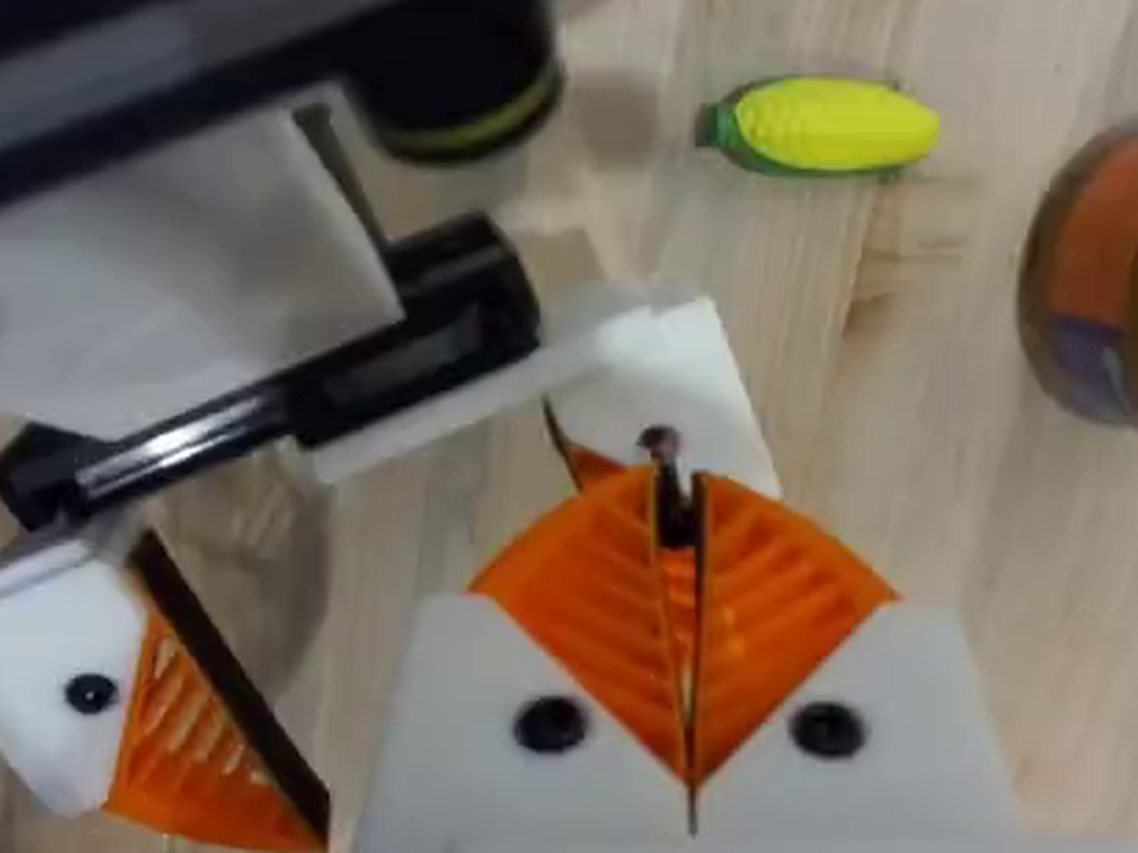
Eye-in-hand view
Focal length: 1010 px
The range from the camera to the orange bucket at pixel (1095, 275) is 37.7 cm.
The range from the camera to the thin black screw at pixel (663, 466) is 19.1 cm.
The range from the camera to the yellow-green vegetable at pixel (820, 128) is 35.9 cm.
